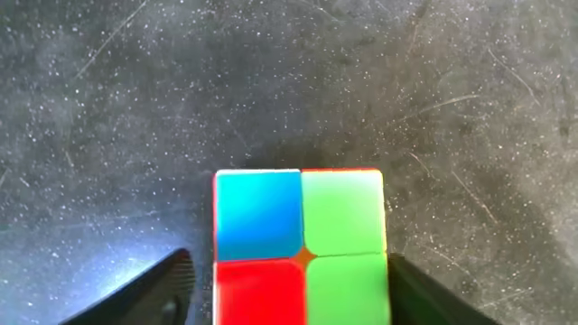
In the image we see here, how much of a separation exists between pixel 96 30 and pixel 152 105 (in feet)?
0.142

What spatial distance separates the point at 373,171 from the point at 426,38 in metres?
0.104

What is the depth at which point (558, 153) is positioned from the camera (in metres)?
0.152

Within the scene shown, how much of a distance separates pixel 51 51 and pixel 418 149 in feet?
0.570

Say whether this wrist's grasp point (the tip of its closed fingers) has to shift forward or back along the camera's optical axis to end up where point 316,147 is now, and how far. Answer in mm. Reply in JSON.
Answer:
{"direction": "forward", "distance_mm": 38}

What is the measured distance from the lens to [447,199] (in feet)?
0.465

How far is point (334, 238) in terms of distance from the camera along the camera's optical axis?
8.3 cm

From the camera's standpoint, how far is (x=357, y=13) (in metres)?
0.149

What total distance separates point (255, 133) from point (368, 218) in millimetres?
70

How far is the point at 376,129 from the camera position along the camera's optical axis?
5.58 inches

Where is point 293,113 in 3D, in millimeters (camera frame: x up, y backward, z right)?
(24, -138, 3)

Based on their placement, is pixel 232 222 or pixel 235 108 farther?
pixel 235 108

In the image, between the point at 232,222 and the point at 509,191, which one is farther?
the point at 509,191

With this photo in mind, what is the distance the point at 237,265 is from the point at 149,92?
3.67 inches

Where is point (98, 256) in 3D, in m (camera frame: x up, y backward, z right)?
(-0.038, -0.121, -0.078)

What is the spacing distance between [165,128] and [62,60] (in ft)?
0.178

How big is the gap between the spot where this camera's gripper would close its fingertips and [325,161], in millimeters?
53

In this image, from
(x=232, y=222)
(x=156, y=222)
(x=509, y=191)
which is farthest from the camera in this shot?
(x=509, y=191)

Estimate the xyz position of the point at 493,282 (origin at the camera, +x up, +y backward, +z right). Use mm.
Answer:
(-55, -139, 98)

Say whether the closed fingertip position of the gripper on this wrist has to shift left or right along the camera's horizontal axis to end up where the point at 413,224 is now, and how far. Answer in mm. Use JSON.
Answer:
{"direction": "right", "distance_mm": 59}

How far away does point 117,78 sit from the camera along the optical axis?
0.430ft

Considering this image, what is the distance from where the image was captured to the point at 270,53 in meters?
0.141

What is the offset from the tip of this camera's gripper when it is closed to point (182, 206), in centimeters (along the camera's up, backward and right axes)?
(1.3, -2.8, -4.5)

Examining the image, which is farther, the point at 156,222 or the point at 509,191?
the point at 509,191

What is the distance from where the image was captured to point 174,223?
126 millimetres

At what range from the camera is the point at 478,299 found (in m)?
0.137

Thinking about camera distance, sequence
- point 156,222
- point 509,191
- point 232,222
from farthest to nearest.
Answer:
1. point 509,191
2. point 156,222
3. point 232,222
